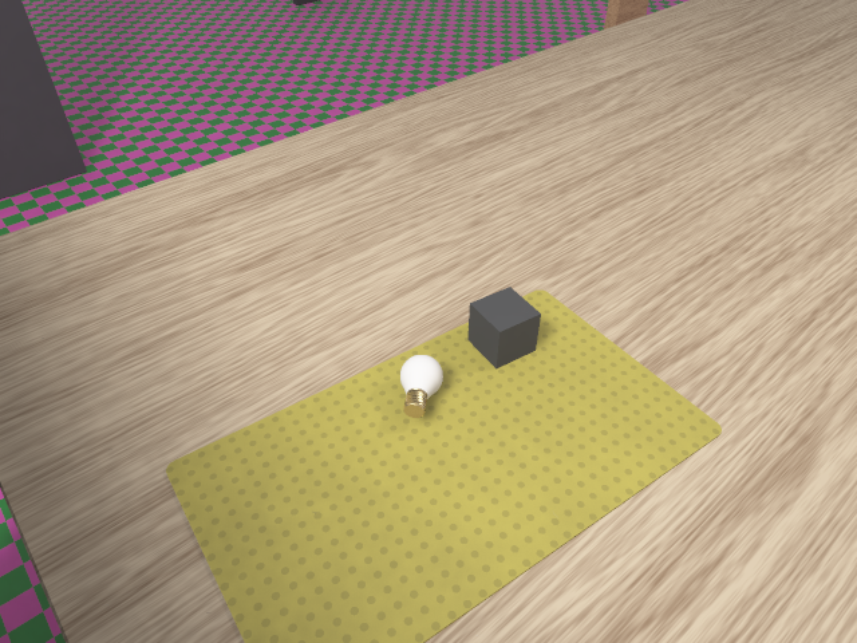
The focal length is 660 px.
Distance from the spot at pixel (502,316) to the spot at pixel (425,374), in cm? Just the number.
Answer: 9
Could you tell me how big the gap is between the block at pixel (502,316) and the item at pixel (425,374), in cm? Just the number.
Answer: 5
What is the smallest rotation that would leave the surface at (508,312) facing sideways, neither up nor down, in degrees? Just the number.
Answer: 90
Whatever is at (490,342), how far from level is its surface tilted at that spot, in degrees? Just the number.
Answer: 90
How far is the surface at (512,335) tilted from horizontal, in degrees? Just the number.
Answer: 89
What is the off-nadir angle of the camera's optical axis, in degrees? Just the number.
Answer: 48
